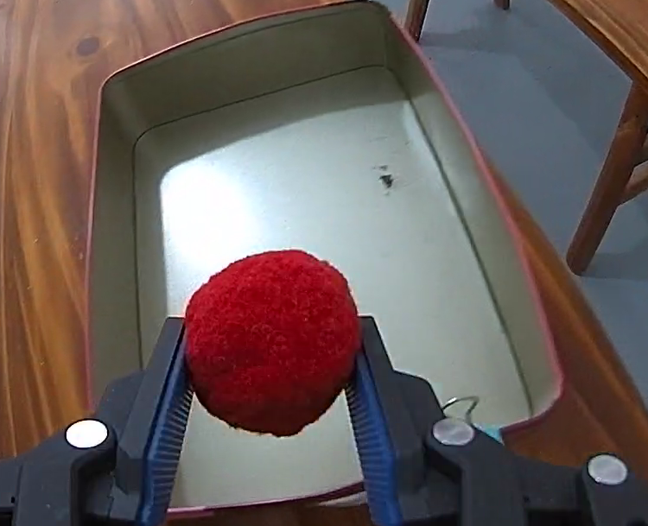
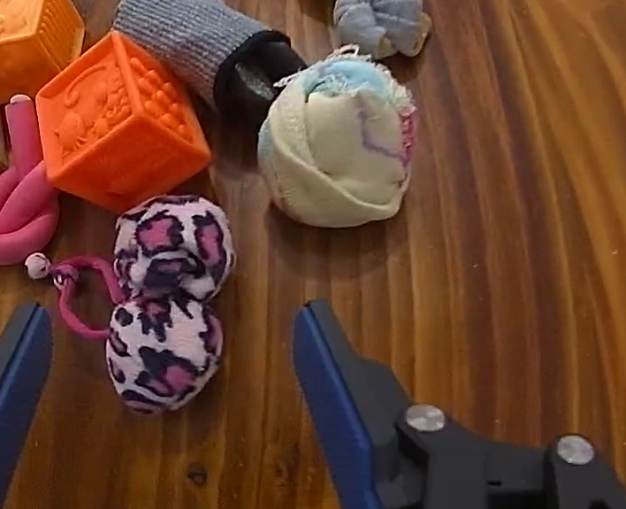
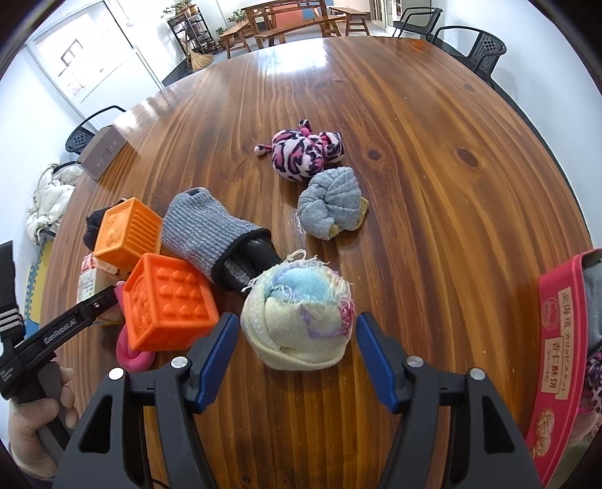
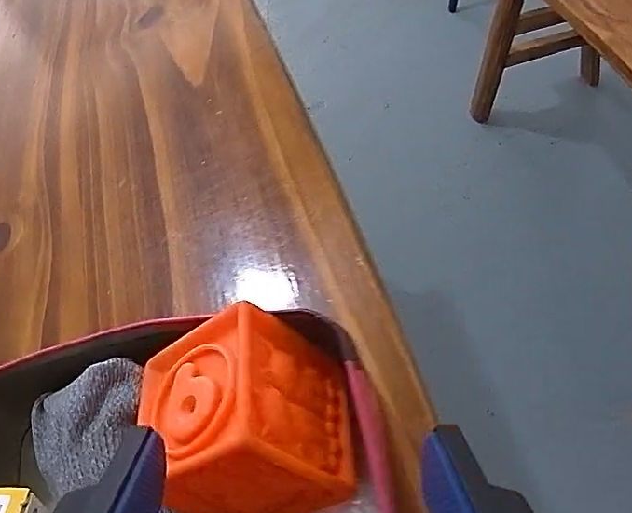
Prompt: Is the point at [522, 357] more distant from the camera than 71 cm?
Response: Yes

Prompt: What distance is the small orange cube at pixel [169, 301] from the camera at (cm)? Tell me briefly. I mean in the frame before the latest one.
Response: It's roughly 12.6 cm from the lens.

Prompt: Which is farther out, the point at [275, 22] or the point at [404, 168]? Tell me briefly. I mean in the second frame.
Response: The point at [275, 22] is the more distant one.

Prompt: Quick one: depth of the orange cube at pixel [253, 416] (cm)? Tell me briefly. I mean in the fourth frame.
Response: Depth: 15.1 cm.

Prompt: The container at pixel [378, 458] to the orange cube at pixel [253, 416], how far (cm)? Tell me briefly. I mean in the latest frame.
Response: approx 3.8 cm

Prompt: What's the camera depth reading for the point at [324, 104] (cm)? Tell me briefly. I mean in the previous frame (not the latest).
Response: Roughly 24.6 cm.

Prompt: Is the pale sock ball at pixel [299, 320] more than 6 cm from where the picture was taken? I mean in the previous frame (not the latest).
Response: Yes

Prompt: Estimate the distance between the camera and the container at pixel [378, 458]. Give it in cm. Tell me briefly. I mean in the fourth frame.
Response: It's 15.6 cm away.

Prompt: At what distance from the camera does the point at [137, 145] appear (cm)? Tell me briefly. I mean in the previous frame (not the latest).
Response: About 32.1 cm.

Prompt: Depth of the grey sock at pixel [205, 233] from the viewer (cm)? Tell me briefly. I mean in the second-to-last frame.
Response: Its depth is about 14.2 cm.

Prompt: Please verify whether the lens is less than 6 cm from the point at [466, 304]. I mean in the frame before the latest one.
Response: No

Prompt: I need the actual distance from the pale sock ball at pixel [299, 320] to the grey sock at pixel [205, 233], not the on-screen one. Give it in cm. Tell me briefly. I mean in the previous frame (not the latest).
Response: About 8.4 cm.

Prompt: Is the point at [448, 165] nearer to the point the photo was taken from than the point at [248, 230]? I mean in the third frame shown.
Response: No

